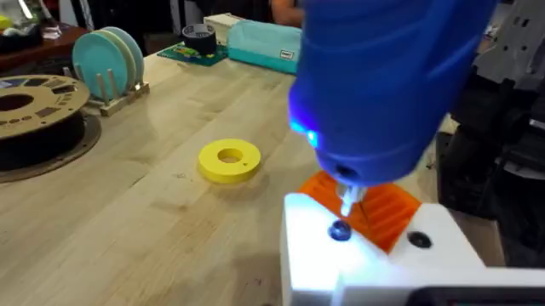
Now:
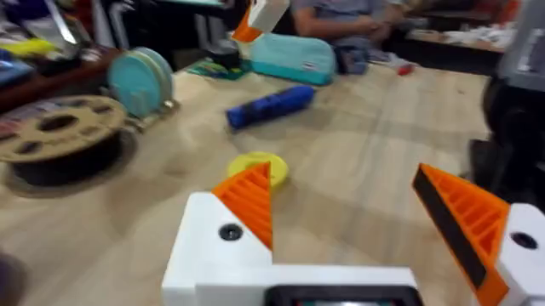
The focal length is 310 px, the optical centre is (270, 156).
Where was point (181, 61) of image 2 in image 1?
[152, 46]
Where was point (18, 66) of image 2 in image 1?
out of view
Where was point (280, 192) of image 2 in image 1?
[252, 180]
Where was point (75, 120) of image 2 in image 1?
[31, 100]
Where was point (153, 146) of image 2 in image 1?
[119, 131]
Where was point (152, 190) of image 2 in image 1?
[117, 177]
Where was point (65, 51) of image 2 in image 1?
[22, 27]
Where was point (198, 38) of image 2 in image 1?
[172, 22]
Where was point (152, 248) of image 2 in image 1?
[114, 237]
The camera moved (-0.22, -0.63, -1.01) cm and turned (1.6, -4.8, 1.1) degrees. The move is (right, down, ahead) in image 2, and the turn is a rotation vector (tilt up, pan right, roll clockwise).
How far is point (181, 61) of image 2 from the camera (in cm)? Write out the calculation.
In image 1: (152, 46)
Lens distortion: small
Without the rotation = (152, 46) rotated by (-1.6, 4.8, -1.1) degrees = (180, 60)
Parallax in x = 180 - 181 = -1 px, too small to triangulate
Depth by eye: about 244.9 cm
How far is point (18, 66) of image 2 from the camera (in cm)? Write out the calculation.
In image 1: out of view, so can't triangulate
Depth by eye: about 114.2 cm
